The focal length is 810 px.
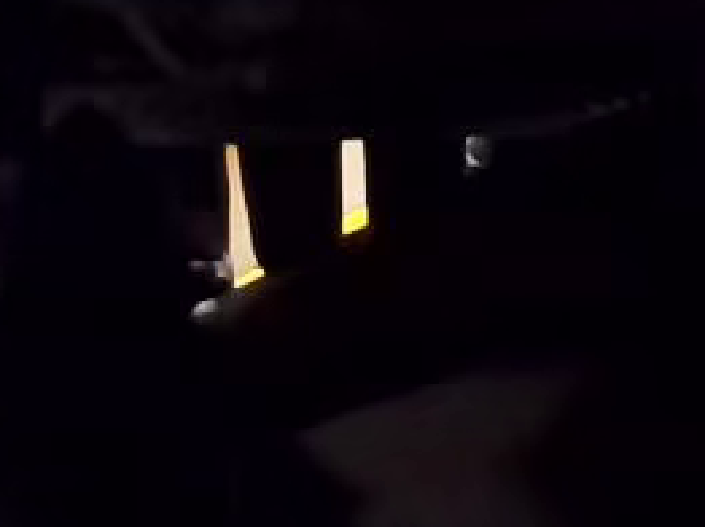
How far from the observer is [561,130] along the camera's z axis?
0.079 meters

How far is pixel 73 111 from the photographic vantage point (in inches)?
2.43

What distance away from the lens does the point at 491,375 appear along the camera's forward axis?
117 millimetres

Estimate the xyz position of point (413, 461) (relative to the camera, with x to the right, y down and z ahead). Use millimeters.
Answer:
(9, 29, 121)

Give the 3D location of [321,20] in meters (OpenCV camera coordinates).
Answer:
(-0.002, -0.017, 0.055)

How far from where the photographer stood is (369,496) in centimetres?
12.1

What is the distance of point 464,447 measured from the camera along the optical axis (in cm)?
12.1

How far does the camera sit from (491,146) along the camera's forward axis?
0.339 ft

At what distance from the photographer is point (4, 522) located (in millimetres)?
60

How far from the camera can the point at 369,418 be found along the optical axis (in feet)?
0.388

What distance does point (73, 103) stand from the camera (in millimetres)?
61
